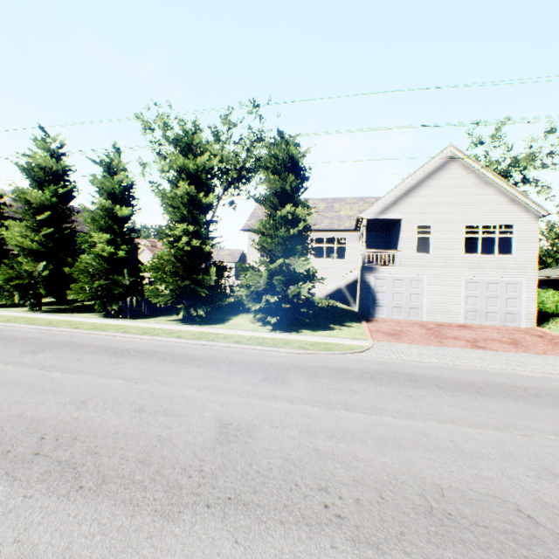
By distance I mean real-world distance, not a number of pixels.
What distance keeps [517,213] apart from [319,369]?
1742 centimetres

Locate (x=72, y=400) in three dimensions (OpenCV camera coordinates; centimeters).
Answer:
(-418, 244, 563)

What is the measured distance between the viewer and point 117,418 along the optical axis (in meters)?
4.98

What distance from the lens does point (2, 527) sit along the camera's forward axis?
2.77 metres

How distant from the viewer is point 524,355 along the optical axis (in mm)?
11594

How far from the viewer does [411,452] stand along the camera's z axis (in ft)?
14.3

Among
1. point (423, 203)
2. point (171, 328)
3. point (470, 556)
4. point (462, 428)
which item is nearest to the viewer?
point (470, 556)

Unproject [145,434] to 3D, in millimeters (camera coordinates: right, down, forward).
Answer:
(-2177, 2518, 4539)

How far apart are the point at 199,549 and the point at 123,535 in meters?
0.79

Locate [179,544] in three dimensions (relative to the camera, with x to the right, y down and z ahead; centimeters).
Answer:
(-97, 256, 270)

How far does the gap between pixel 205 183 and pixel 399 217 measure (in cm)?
1261

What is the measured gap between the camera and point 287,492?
11.3 ft

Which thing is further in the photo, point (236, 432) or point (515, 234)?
point (515, 234)

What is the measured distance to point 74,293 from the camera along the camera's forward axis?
16734 mm

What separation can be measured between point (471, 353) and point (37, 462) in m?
13.4

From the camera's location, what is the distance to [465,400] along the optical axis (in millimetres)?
6480

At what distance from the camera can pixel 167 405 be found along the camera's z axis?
5.59 meters

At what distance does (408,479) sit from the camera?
147 inches

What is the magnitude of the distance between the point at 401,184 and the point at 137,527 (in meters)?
20.1

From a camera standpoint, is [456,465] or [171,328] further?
[171,328]

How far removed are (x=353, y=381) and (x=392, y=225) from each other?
1637cm

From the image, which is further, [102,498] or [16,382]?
[16,382]

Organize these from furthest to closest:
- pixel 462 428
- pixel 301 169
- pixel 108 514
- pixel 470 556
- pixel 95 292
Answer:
pixel 95 292, pixel 301 169, pixel 462 428, pixel 108 514, pixel 470 556
